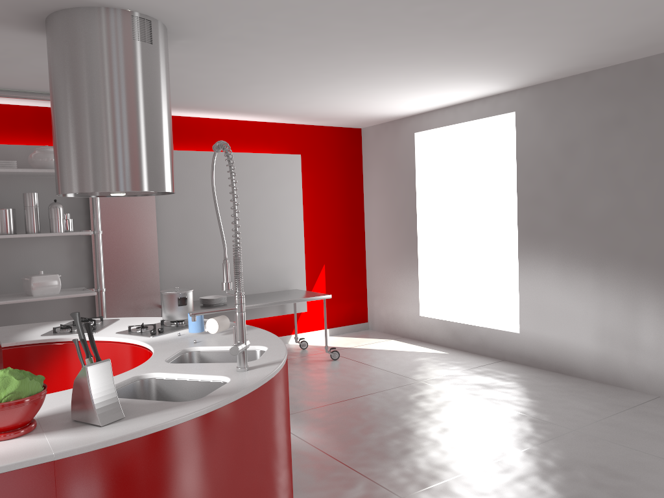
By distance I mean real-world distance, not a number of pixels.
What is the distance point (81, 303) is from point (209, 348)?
307 centimetres

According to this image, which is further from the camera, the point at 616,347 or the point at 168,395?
the point at 616,347

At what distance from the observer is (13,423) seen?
1622 mm

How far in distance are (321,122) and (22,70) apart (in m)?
3.45

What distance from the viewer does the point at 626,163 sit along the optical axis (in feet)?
14.9

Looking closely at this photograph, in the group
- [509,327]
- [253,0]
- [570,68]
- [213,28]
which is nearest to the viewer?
[253,0]

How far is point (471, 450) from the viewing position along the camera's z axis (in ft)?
11.7

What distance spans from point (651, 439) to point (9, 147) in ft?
17.6

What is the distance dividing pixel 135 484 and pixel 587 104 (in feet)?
14.9

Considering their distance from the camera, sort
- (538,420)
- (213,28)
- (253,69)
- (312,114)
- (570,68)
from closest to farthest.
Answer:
(213,28) < (538,420) < (253,69) < (570,68) < (312,114)

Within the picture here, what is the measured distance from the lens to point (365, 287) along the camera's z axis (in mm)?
7471

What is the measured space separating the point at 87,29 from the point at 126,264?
2862 millimetres

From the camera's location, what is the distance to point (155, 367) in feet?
7.78

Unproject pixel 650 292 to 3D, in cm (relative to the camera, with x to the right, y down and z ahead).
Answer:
(246, 34, 445)

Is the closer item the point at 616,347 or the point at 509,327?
the point at 616,347

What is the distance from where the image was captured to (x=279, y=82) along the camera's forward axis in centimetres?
475

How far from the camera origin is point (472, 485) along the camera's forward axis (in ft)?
10.2

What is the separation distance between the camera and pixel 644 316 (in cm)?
450

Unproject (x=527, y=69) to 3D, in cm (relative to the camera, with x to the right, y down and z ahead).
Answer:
(156, -144, 460)

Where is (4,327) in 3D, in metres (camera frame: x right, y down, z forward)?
(-1.99, 0.48, 3.51)

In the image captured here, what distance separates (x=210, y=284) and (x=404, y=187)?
2507 millimetres

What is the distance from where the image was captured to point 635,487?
3012 mm

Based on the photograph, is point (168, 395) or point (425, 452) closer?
point (168, 395)
